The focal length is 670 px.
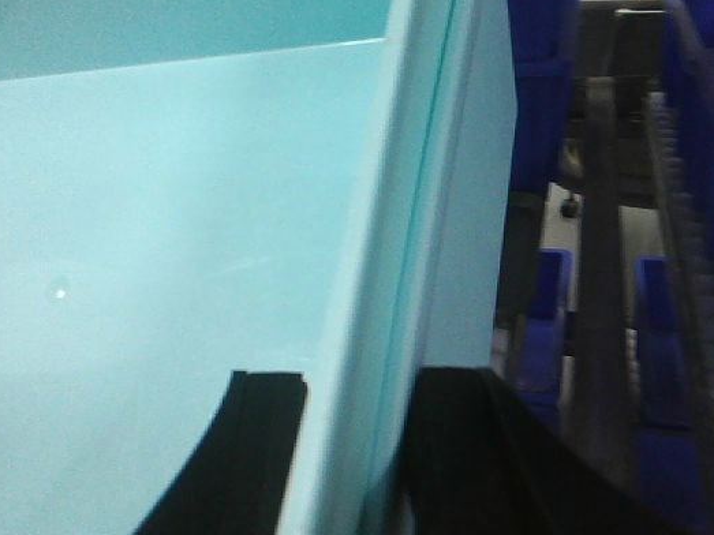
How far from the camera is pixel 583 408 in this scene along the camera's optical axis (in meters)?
0.476

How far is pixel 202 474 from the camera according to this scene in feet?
0.279

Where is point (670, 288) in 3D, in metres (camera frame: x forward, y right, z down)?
(0.623, 0.286, 0.019)

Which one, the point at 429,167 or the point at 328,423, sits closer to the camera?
the point at 328,423

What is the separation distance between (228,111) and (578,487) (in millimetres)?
199

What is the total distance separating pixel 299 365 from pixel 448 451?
147 millimetres

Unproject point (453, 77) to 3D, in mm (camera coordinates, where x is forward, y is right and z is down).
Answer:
(151, 22, -43)

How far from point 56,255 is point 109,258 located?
0.022 m

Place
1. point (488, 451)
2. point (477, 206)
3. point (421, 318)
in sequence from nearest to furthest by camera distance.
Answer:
1. point (488, 451)
2. point (421, 318)
3. point (477, 206)

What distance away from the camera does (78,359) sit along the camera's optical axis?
232mm

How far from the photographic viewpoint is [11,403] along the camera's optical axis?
24.0 centimetres

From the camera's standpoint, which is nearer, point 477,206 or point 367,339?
point 367,339

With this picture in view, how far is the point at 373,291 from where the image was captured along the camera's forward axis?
0.115 metres

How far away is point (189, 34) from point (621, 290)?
448 mm

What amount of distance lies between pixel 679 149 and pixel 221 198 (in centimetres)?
65.7

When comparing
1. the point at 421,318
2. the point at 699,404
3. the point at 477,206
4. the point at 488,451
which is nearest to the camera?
the point at 488,451

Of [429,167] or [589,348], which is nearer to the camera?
[429,167]

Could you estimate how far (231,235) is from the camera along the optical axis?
0.239 m

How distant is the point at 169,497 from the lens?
0.081 meters

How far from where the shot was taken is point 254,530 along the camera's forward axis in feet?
0.260

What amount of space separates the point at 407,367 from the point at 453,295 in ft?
0.190

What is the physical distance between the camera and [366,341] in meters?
0.116

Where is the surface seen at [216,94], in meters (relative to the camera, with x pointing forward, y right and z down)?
(0.247, -0.052, -0.064)
